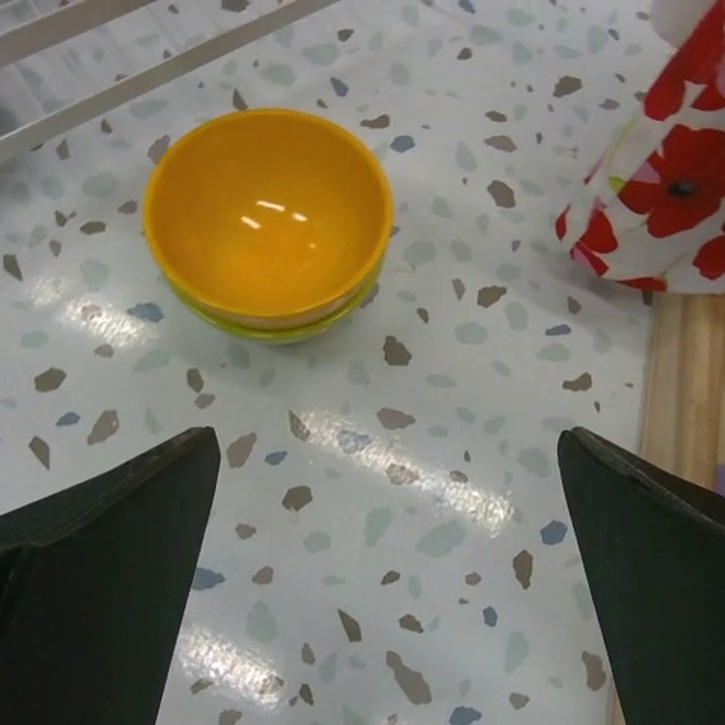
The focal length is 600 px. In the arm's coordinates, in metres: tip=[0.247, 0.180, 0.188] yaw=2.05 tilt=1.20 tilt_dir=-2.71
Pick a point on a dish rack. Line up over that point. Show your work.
Dish rack: at (79, 61)
Spot straight below the gripper: (352, 508)
Gap right in the image ≈ -0.176 m
Gap up in the image ≈ 0.267 m
Image right, in the arm's axes = (cos(yaw), sin(yaw)) = (cos(2.05), sin(2.05)) = (-0.461, 0.887)
Image up, in the arm's axes = (-sin(yaw), cos(yaw)) = (-0.887, -0.461)
Move = gap right × image right + gap up × image up = -0.176 × (-0.461, 0.887) + 0.267 × (-0.887, -0.461) = (-0.156, -0.279) m
New position = tip + move = (0.247, 0.180) + (-0.156, -0.279) = (0.091, -0.099) m
Distance to move = √((-0.156)² + (-0.279)²) = 0.320 m
Lined up before moving (within 0.02 m)? 0.320 ≥ 0.02, so no
